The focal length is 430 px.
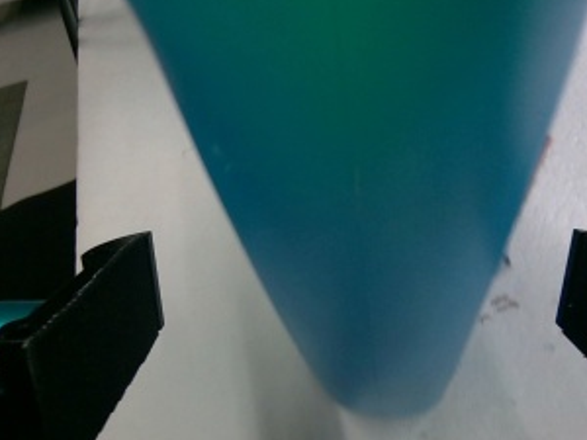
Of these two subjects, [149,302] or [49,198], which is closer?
[149,302]

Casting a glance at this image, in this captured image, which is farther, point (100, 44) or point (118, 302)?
point (100, 44)

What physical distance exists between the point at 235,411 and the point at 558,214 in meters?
0.147

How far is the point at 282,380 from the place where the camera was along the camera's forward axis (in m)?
0.155

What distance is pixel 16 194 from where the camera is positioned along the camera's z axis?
1163mm

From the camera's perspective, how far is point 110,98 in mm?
263

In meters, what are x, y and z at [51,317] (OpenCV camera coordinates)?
(-0.035, 0.014, 0.064)

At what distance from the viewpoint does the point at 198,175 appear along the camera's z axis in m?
0.216

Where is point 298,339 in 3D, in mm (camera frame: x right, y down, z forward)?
(2, 45, 161)

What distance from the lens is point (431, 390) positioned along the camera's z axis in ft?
0.466

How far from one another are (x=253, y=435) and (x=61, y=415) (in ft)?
0.314

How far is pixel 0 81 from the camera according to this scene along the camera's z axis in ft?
4.896

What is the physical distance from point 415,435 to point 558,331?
62 millimetres

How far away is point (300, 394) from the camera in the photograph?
151 millimetres

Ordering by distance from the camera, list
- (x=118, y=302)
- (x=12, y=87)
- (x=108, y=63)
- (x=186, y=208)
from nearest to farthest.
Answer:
1. (x=118, y=302)
2. (x=186, y=208)
3. (x=108, y=63)
4. (x=12, y=87)

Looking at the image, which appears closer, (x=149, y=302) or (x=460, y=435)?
(x=149, y=302)

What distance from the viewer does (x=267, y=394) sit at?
0.153 m

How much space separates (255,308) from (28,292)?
0.692ft

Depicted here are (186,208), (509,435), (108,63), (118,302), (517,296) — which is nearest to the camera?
(118,302)

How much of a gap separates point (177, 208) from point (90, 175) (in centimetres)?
6.0

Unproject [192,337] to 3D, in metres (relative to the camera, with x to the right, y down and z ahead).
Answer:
(-0.040, 0.047, 0.171)

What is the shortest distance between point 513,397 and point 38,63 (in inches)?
69.96

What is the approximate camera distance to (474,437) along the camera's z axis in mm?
132
